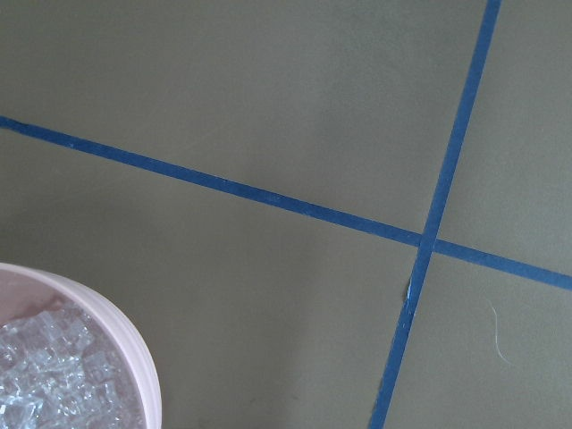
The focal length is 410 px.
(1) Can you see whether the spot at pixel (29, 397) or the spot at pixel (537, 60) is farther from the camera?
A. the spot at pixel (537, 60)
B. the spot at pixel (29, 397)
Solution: A. the spot at pixel (537, 60)
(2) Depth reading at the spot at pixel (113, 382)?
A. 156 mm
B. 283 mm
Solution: B. 283 mm
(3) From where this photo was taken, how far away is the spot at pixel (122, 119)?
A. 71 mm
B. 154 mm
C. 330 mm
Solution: C. 330 mm
